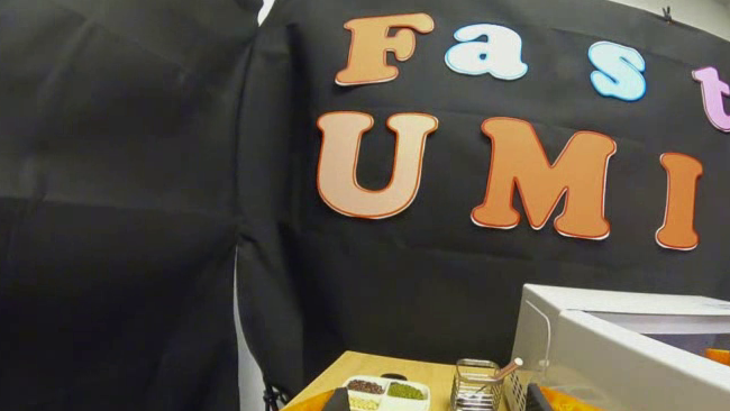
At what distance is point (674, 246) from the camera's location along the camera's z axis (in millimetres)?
719

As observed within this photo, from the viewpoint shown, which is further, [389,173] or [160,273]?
[389,173]

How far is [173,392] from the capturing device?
0.68m

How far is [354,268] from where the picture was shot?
3.008 feet

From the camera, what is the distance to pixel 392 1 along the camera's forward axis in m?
1.03

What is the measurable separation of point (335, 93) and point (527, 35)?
0.62 m

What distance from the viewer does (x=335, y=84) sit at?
1004 mm

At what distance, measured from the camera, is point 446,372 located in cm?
71.8

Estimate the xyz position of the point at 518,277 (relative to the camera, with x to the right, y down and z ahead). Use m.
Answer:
(0.378, 0.202, 0.815)

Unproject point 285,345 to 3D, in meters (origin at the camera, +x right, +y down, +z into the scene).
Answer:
(-0.258, 0.473, 1.009)

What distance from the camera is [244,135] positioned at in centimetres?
105.6

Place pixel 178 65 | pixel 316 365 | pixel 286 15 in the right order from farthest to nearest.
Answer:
pixel 286 15 > pixel 316 365 > pixel 178 65

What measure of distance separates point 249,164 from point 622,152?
3.515ft

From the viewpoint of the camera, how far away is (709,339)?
29.2 centimetres

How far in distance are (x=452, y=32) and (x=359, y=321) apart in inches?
39.12

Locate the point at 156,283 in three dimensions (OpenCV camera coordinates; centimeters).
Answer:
(-47.9, 18.0, 69.8)

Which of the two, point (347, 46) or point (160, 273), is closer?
point (160, 273)

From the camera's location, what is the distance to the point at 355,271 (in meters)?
0.92

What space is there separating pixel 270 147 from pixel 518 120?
71.4 centimetres

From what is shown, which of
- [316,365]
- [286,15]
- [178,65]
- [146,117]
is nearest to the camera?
[146,117]

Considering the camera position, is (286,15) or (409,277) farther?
(286,15)

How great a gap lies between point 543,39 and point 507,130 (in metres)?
0.41

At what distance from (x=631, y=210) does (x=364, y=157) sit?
29.14 inches
